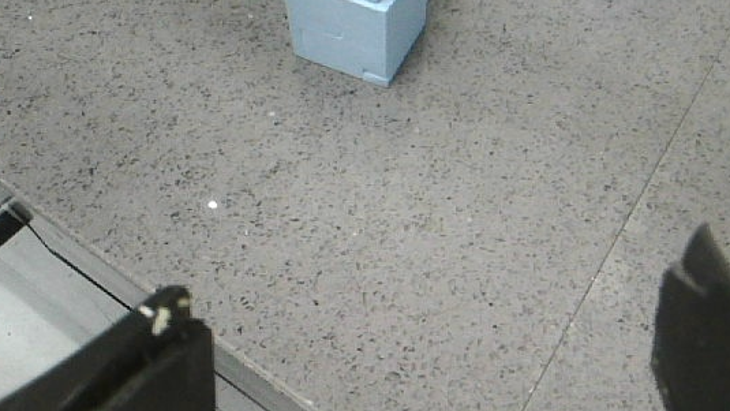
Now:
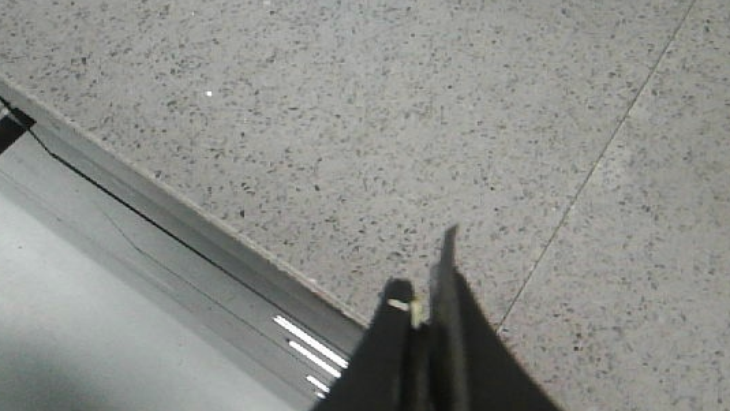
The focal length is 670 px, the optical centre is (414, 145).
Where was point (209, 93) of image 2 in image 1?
[212, 204]
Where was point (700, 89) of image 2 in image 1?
[694, 203]
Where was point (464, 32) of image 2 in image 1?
[463, 143]
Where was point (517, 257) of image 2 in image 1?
[517, 378]
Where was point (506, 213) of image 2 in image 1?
[505, 331]
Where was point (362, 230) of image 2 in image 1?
[360, 347]
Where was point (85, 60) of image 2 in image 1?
[92, 171]
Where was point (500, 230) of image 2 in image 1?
[499, 348]
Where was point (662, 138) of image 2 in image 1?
[658, 253]
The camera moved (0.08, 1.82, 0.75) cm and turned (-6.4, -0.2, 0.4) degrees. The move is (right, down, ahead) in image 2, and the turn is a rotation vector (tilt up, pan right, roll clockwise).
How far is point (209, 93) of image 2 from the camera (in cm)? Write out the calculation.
Same point in image 1: (212, 204)
Lens distortion: small
Without the rotation = (212, 204) rotated by (6.4, 0.2, -0.4) degrees = (215, 130)
Shift in y = 130 − 93 = 37 px
Pixels from centre = 130 − 145 = -15 px
Depth = (focal length × move down − pixels from centre × move ahead) / shift = (670 × 1.82 − (-15) × 0.75) / 37 = (1219.4 − (-11.25)) / 37 = 1230.65 / 37 = 33.3 cm
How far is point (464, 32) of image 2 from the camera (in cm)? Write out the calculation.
Same point in image 1: (463, 143)
Lens distortion: small
Without the rotation = (463, 143) rotated by (6.4, 0.2, -0.4) degrees = (465, 67)
Shift in y = 67 − 32 = 35 px
Pixels from centre = 67 − 145 = -78 px
Depth = (focal length × move down − pixels from centre × move ahead) / shift = (670 × 1.82 − (-78) × 0.75) / 35 = (1219.4 − (-58.5)) / 35 = 1277.9 / 35 = 36.5 cm
